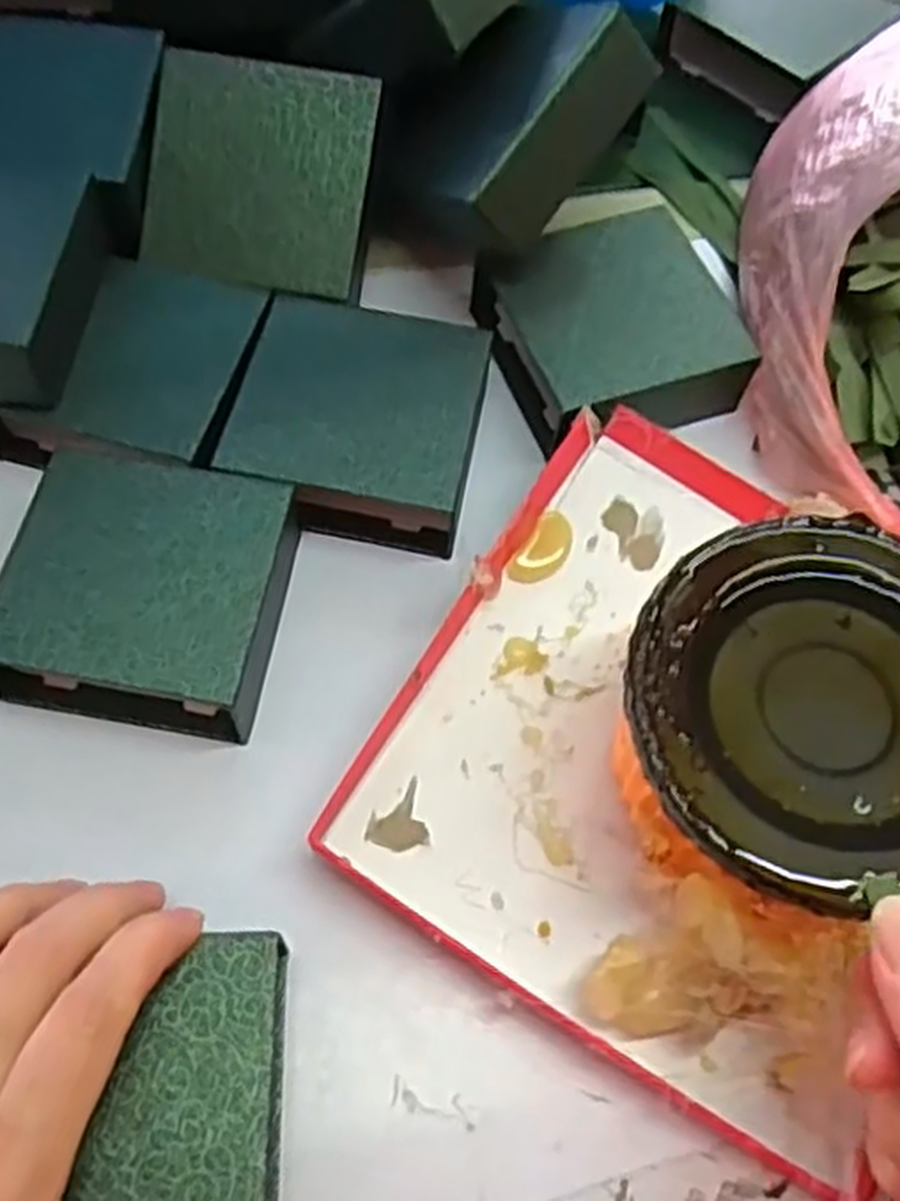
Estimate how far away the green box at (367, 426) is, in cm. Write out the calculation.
Edge pixels: (232, 401), (472, 450)
Actual size: about 9.9 cm
Apparent size = sqrt((472 - 232)^2 + (450 - 401)^2) = 245 px
Focal length: about 1010 px
Depth = focal length * actual size / apparent size = 1010 * 9.9 / 245 = 40.8 cm
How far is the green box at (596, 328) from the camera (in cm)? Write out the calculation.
Edge pixels: (507, 386), (731, 294)
Actual size: about 10.3 cm
Apparent size = sqrt((731 - 507)^2 + (386 - 294)^2) = 242 px
Depth = focal length * actual size / apparent size = 1010 * 10.3 / 242 = 43.0 cm
